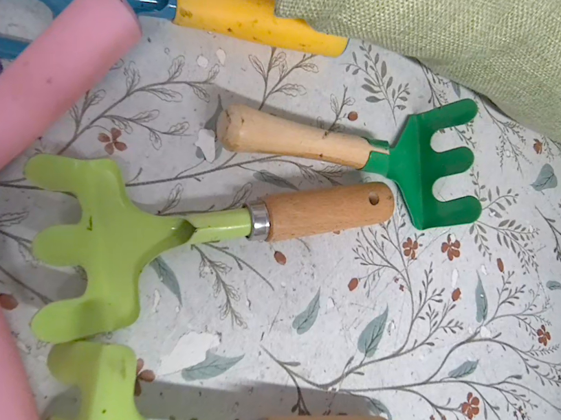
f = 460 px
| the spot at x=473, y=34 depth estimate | 0.23 m |
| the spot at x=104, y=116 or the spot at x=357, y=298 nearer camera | the spot at x=104, y=116 |
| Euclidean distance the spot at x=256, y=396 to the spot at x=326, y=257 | 0.08 m |
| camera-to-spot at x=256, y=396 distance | 0.23 m |
